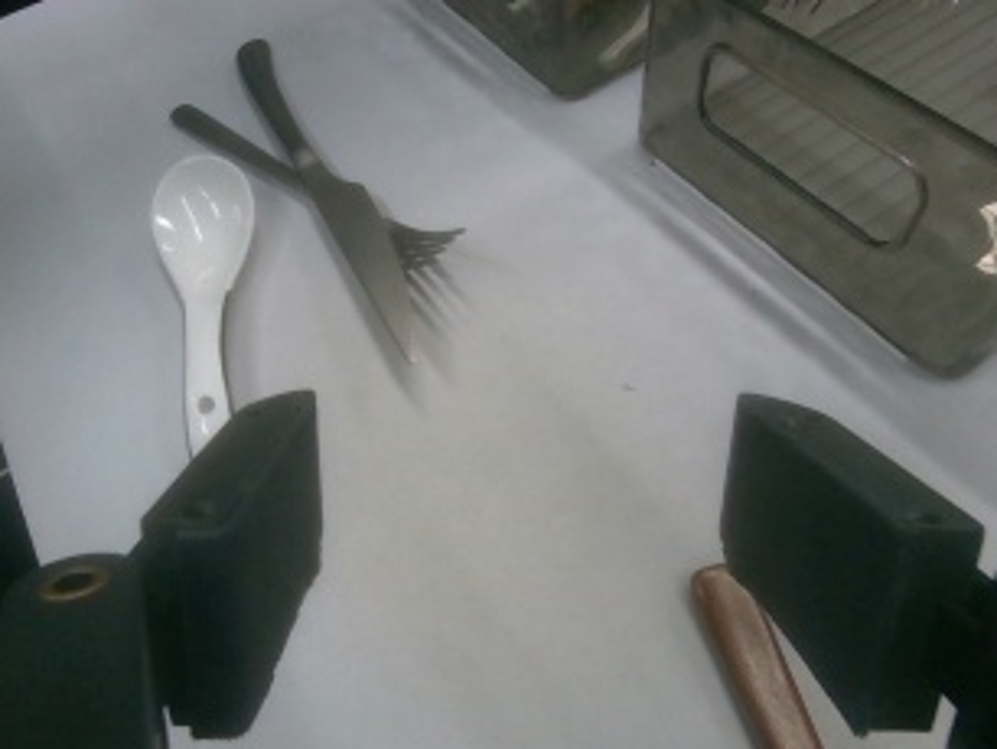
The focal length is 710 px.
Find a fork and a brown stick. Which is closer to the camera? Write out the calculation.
Fork: at (418, 242), depth ≈ 27.3 cm
Brown stick: at (731, 610), depth ≈ 18.5 cm
Compare the depths: 18.5 < 27.3
Closer: brown stick
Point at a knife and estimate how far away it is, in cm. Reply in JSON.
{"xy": [346, 206], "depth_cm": 28.1}
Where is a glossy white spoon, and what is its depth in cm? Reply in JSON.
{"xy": [203, 200], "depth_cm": 28.4}
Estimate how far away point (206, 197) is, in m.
0.284
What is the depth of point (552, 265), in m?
0.263
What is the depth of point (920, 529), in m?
0.067
